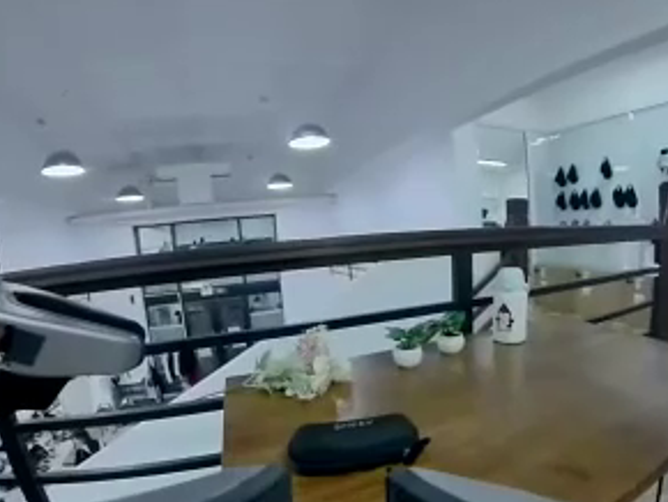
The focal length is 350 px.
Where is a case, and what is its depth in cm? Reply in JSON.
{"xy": [360, 447], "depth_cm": 38.7}
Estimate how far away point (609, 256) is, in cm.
329.5
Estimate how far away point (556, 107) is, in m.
3.31
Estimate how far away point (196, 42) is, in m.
2.75
